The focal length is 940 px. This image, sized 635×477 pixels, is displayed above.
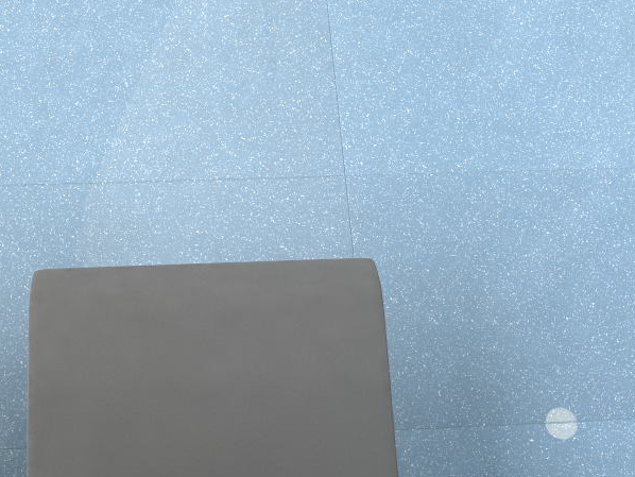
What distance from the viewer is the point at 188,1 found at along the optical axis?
1938 mm

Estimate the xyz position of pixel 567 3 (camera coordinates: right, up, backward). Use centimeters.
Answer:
(53, 50, -206)

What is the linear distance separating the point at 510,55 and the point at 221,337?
3.36ft

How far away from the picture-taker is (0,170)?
176 cm

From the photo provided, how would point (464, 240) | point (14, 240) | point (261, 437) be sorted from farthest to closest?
1. point (464, 240)
2. point (14, 240)
3. point (261, 437)

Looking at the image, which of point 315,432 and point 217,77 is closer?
point 315,432

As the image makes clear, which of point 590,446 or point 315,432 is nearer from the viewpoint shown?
point 315,432

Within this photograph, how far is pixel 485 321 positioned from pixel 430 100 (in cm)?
47

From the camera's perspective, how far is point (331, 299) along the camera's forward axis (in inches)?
52.2

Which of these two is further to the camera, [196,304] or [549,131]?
[549,131]

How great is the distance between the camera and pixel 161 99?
185 cm

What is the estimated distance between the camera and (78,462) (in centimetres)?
123

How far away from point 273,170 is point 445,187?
0.34m

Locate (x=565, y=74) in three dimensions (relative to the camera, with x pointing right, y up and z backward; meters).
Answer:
(0.51, 0.34, -1.99)

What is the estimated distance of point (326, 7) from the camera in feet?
6.48

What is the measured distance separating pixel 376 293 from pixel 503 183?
65cm

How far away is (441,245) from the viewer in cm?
182

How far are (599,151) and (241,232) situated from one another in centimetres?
74

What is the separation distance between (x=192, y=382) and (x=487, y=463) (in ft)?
2.17

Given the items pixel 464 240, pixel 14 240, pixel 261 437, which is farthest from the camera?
pixel 464 240

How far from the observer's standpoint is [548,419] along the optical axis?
1.74 m

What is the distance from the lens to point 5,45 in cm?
185

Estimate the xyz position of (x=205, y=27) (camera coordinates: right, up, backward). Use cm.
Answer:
(-23, 44, -192)
